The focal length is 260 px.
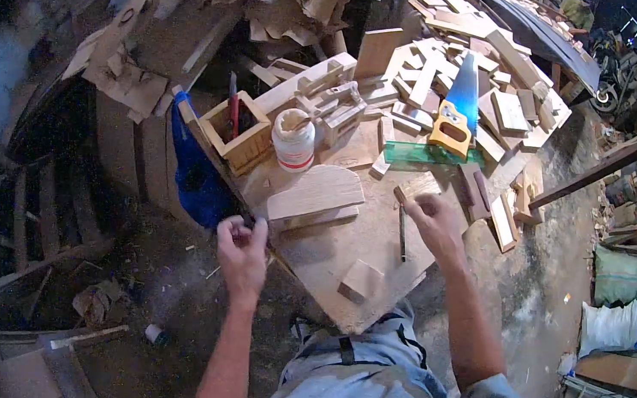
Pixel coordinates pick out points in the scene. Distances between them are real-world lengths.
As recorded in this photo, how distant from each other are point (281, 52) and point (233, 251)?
0.74 metres

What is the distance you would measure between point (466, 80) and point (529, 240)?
4.925 feet

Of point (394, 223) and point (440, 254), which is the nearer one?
point (440, 254)

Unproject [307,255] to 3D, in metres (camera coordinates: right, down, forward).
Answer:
(-0.023, 0.108, 0.502)

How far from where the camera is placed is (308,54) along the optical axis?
0.86 metres

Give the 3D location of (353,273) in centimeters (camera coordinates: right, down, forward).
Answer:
(6.3, 13.9, 47.4)

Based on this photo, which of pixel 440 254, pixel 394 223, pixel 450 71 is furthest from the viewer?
pixel 450 71

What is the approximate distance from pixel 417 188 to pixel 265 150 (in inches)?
13.12

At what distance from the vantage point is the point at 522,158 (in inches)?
22.70

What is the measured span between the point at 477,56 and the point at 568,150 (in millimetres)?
2255

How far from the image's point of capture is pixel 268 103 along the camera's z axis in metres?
0.54

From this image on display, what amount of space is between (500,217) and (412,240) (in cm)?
129.7

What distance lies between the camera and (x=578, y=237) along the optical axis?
1372 mm

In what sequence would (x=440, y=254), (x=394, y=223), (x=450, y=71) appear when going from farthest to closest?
1. (x=450, y=71)
2. (x=394, y=223)
3. (x=440, y=254)

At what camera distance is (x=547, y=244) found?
1.40 meters

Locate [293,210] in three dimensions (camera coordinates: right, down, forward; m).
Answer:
(-0.041, 0.018, 0.433)

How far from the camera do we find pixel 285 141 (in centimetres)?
44.9

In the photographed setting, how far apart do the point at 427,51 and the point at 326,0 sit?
40.3cm

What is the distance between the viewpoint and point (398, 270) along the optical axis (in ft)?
1.60

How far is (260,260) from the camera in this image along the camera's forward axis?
0.37 m

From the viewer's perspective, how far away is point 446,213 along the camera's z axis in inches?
14.65

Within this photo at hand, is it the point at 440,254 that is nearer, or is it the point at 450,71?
the point at 440,254
